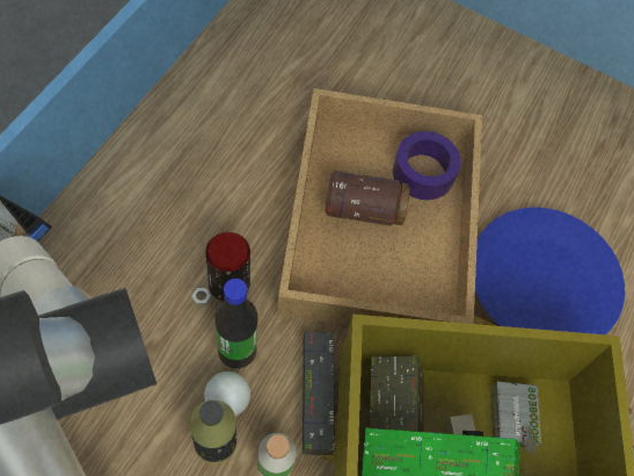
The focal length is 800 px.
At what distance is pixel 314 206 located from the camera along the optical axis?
54.09 inches

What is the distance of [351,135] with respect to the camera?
1449 millimetres

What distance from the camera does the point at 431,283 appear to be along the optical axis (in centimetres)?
132.2

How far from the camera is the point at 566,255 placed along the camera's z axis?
136.5cm

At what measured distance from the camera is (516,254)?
1.359 metres

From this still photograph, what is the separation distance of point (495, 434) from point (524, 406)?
0.062m

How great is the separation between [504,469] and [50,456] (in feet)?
1.735

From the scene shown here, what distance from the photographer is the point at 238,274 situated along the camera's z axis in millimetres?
1198

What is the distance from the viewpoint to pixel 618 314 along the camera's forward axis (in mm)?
1304

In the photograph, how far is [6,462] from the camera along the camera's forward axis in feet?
2.514

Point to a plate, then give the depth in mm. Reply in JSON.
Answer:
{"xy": [548, 273], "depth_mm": 1347}

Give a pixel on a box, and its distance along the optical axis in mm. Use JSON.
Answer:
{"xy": [515, 411], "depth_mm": 1197}

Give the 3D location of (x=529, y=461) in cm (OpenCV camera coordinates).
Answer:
(31.9, 33.6, 119.6)

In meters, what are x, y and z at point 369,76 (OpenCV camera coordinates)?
(0.099, -0.307, 1.521)
